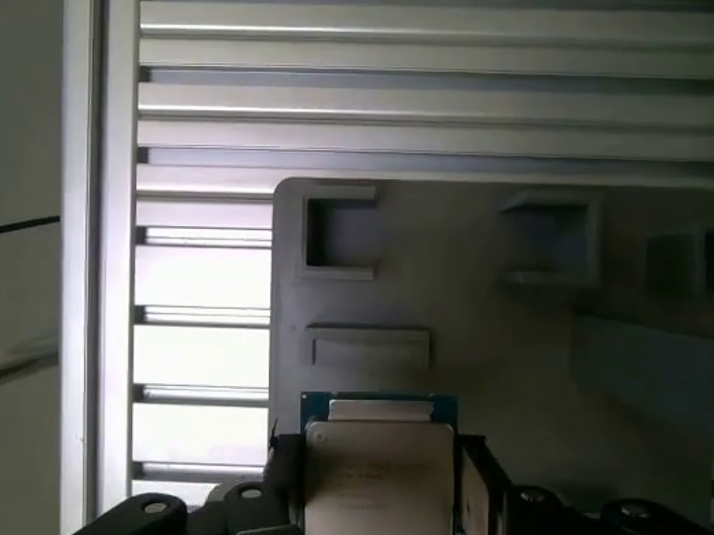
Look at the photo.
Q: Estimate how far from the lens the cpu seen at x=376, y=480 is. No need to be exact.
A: I'd estimate 6 in.
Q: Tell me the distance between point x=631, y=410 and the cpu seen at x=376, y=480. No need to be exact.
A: I'd say 7 in.
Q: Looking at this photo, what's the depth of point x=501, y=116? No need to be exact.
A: Approximately 11 in.
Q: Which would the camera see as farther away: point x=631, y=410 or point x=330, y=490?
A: Point x=631, y=410 is deeper.
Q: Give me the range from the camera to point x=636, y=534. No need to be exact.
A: Around 4 in.
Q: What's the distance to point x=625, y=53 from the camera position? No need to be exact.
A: Estimated at 11 in.
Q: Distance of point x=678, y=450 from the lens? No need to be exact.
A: It's roughly 11 in from the lens.
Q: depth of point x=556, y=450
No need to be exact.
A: Approximately 10 in.
